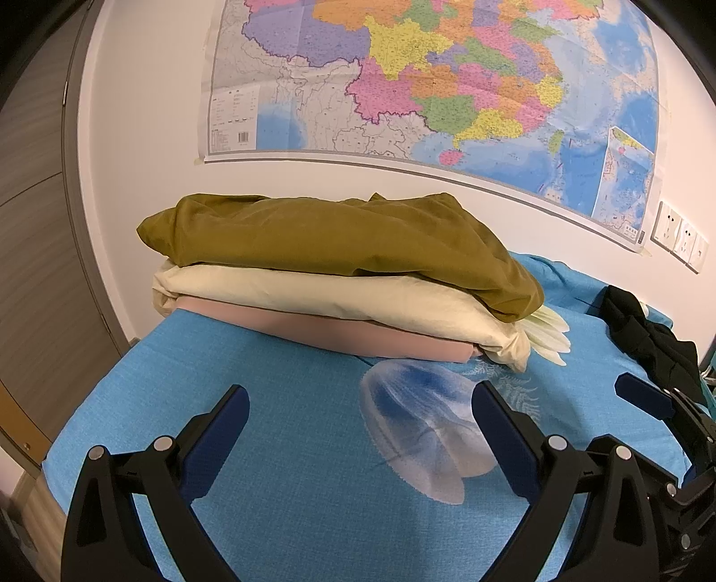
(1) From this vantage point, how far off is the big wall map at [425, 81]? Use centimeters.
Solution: 30.6 cm.
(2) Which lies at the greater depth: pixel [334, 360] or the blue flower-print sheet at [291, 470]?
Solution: Pixel [334, 360].
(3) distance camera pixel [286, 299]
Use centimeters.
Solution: 23.7 cm.
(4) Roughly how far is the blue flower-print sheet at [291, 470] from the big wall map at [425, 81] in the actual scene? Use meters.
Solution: 0.505 m.
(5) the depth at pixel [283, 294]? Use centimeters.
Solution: 23.6 cm.
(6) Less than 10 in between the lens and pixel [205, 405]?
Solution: Yes.
